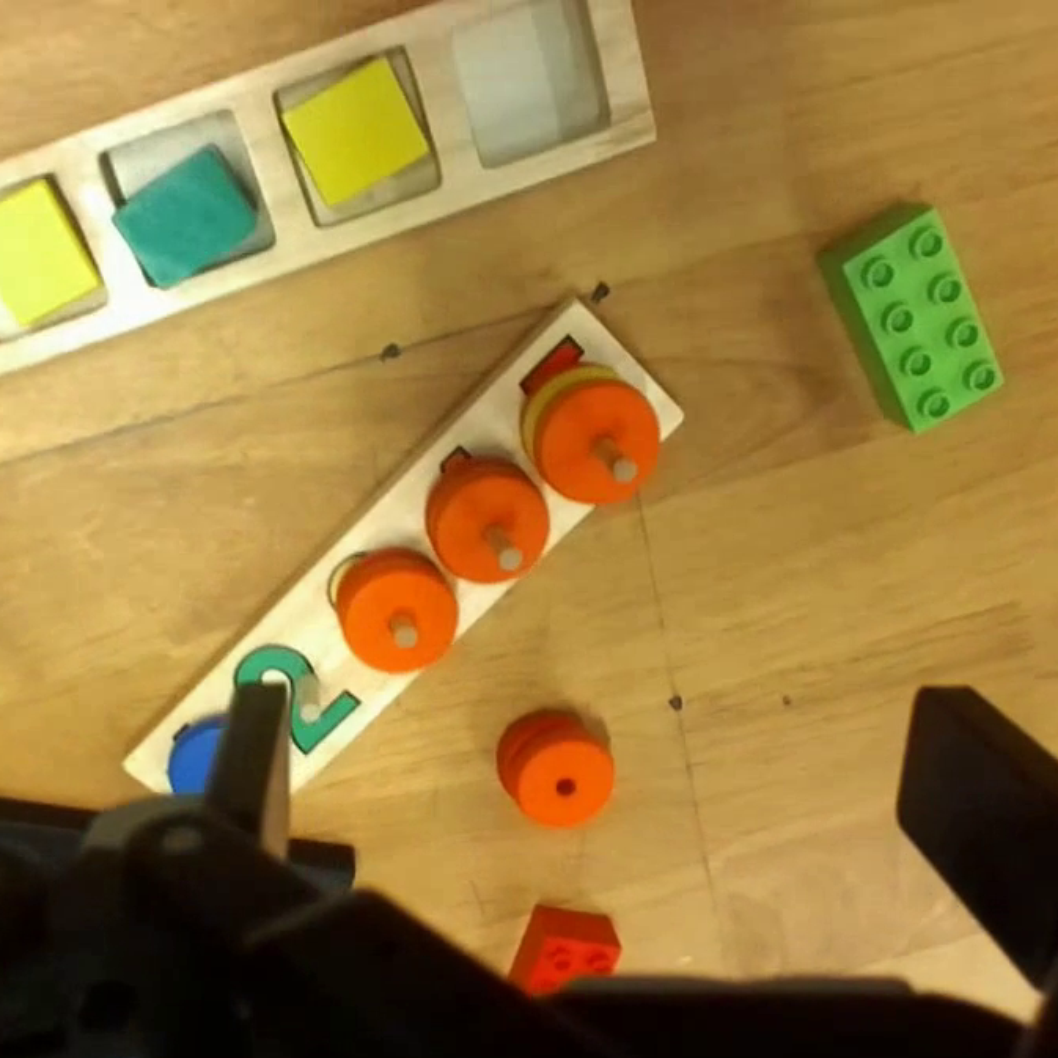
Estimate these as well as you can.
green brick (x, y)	(912, 318)
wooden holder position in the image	(403, 511)
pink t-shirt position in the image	not found
